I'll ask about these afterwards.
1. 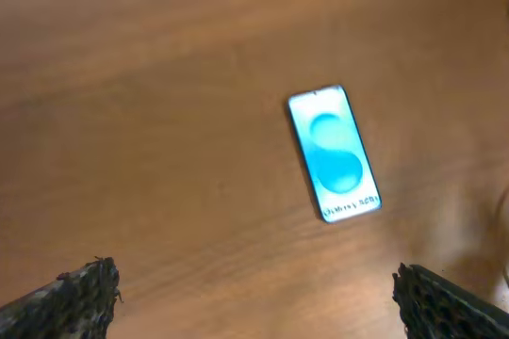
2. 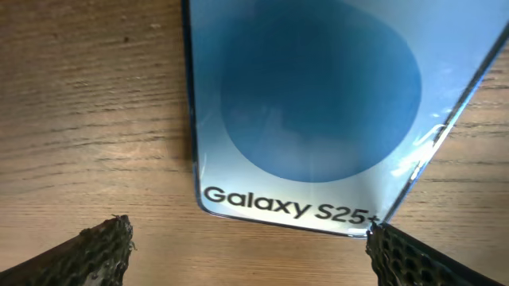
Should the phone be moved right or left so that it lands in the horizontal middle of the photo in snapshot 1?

left

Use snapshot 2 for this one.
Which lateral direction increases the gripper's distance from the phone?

left

